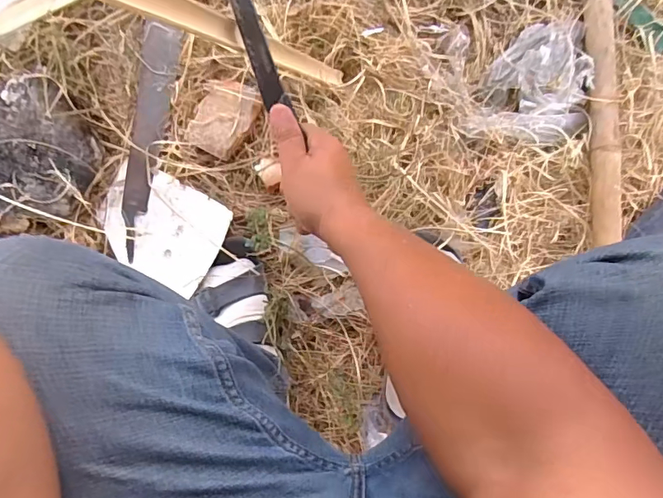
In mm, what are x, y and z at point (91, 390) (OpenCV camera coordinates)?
(-129, 76, 252)

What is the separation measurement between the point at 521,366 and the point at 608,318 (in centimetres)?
7.5

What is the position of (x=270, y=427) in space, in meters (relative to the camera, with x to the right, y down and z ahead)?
(-0.043, 0.125, 0.325)

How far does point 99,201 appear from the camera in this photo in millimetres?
645

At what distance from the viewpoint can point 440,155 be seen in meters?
0.642

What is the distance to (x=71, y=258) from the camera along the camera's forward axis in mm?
293

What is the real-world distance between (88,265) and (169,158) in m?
0.377

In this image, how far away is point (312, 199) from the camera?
1.301ft

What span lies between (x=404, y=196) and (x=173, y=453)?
448 mm

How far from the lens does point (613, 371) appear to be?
10.52 inches

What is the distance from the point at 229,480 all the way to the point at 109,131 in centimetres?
51.5

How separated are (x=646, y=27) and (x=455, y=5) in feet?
0.815

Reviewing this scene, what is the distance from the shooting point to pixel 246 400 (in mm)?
323

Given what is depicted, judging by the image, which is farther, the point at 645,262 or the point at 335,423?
the point at 335,423

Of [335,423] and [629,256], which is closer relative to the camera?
[629,256]

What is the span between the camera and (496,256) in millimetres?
645

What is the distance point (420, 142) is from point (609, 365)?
1.403ft

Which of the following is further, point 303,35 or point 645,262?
point 303,35

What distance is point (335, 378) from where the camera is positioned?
63.9 cm

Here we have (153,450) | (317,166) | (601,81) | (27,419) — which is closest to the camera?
(27,419)

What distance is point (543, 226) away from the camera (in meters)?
0.638

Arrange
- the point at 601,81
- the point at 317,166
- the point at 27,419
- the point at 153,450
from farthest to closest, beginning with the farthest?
the point at 601,81 → the point at 317,166 → the point at 153,450 → the point at 27,419

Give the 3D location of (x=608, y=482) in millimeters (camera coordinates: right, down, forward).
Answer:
(119, 101, 195)
